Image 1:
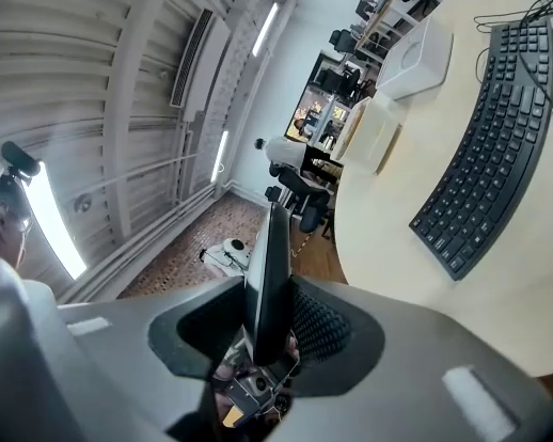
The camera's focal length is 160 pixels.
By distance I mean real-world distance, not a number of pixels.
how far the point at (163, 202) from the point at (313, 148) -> Approximately 3.05 m.
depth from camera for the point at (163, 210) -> Approximately 2.94 m.
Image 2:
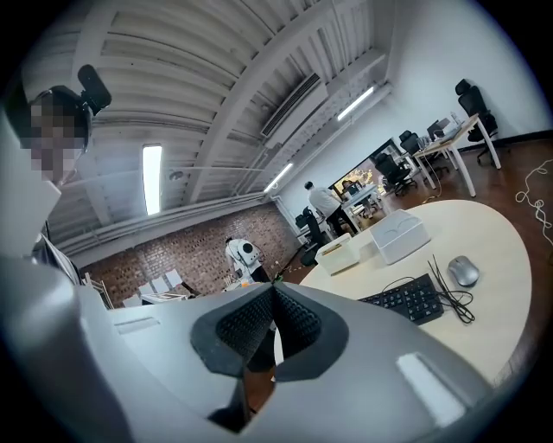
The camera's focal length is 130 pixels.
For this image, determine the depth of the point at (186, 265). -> Approximately 2.23 m.
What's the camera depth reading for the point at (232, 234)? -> Approximately 3.39 m.
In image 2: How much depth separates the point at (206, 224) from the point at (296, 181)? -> Approximately 1.89 m.
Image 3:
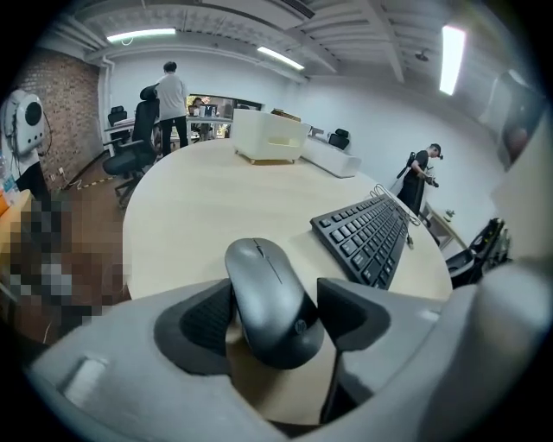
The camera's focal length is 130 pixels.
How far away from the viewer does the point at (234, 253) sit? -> Approximately 0.10 m.
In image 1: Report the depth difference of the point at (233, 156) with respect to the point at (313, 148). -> Approximately 1.83 m.
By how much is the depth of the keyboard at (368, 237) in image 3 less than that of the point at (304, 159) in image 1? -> 2.43 m.
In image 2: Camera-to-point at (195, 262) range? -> Approximately 2.38 m.
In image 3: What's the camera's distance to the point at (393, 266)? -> Approximately 0.14 m.
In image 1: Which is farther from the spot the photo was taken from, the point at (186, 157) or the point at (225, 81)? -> The point at (225, 81).
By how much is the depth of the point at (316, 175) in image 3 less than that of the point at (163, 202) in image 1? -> 2.43 m.
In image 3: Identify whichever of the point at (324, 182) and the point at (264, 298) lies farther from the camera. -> The point at (324, 182).
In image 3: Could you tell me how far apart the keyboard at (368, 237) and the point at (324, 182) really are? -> Approximately 0.23 m.
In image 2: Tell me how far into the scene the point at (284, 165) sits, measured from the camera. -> Approximately 4.52 m.
